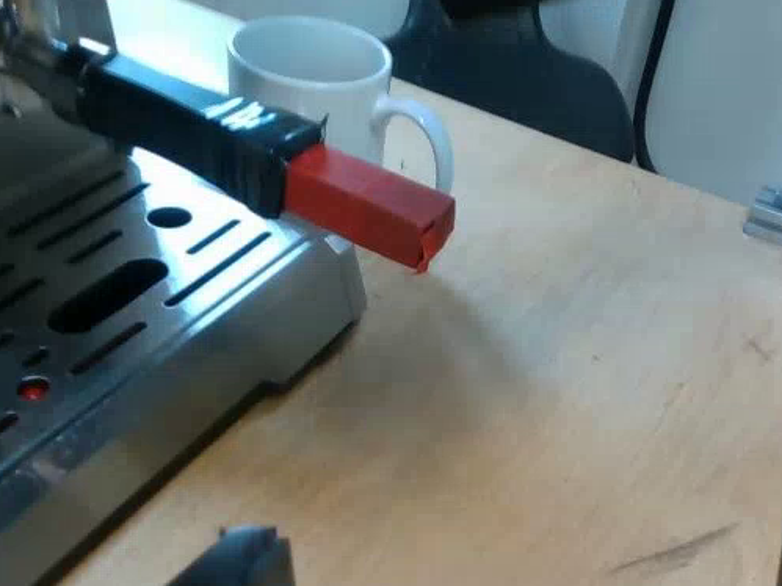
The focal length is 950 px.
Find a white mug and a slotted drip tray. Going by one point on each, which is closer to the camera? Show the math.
White mug: pixel (320, 68), depth ≈ 52.2 cm
Slotted drip tray: pixel (149, 301), depth ≈ 37.1 cm
Depths: 37.1 < 52.2
Closer: slotted drip tray
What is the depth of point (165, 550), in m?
0.353
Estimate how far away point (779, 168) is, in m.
1.343
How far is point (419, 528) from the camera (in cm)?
38.1
